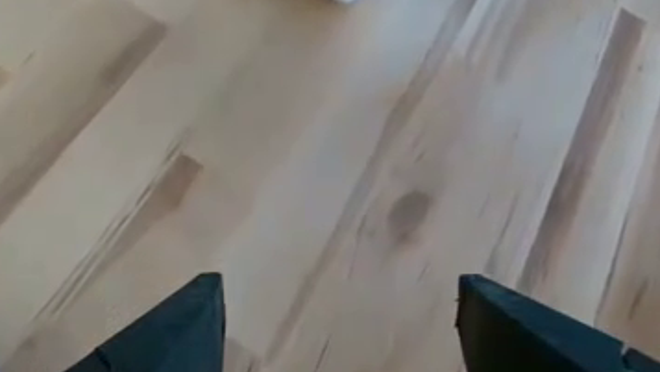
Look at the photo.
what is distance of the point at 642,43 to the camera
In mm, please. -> 405mm
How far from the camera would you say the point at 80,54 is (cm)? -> 28.8cm
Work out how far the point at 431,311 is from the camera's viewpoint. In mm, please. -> 287mm
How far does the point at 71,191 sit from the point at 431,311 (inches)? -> 6.9in
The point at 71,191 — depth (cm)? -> 26.1cm
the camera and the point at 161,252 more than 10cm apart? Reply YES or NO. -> YES
